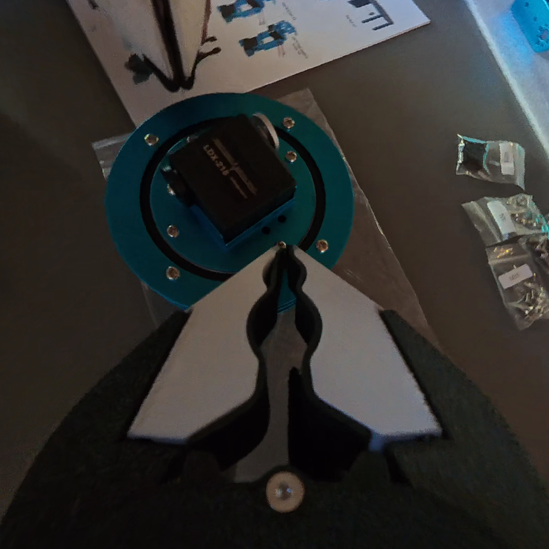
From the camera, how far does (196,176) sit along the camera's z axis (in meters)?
0.139

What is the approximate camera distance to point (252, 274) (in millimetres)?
113

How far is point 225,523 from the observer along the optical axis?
0.155 feet

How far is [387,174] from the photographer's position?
26.1 cm

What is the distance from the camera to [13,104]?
0.258 metres

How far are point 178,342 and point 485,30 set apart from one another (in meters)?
0.402

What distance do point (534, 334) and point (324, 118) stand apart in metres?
0.231

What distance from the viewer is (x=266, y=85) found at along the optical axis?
278 millimetres

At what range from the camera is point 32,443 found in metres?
0.196

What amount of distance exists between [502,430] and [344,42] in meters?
0.335

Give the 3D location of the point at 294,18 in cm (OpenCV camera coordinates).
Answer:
(2.0, -22.9, 29.9)

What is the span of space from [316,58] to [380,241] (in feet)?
0.573

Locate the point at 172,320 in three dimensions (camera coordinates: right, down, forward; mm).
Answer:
(-28, 13, 94)

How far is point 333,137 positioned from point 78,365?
245mm

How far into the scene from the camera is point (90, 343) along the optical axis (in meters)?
0.213

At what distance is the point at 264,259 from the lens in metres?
0.122

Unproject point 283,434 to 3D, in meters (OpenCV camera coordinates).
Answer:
(0.006, 0.101, 0.203)
